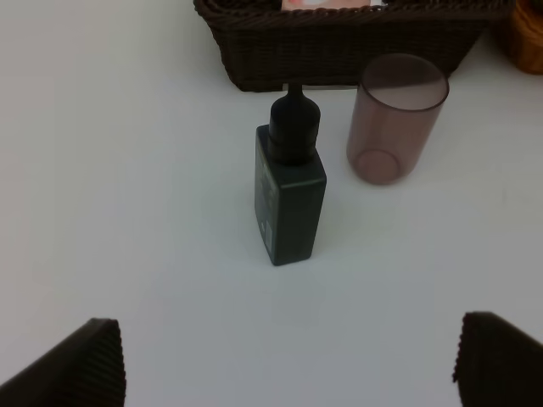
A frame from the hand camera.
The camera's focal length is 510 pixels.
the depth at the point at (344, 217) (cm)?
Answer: about 44.4 cm
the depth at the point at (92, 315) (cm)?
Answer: about 38.0 cm
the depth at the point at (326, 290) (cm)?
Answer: about 40.1 cm
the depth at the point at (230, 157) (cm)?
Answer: about 47.9 cm
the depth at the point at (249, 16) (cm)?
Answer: about 42.9 cm
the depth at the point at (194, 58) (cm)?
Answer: about 55.9 cm
